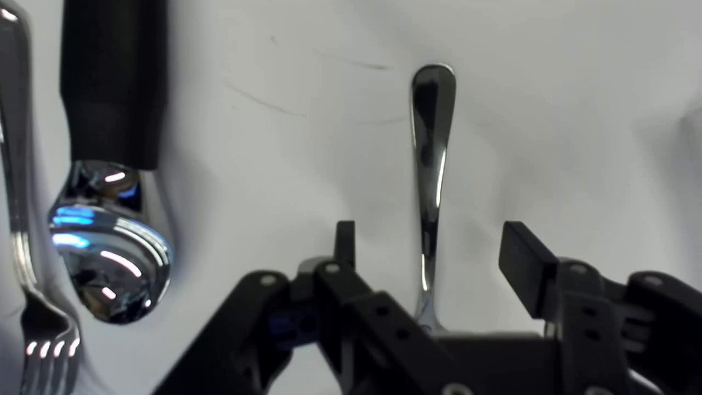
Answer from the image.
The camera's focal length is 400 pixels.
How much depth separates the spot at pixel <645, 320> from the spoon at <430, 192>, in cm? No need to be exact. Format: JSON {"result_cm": 7}
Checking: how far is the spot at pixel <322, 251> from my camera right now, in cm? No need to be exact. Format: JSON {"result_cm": 19}
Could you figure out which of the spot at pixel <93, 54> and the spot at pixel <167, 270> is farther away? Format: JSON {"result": "spot at pixel <167, 270>"}
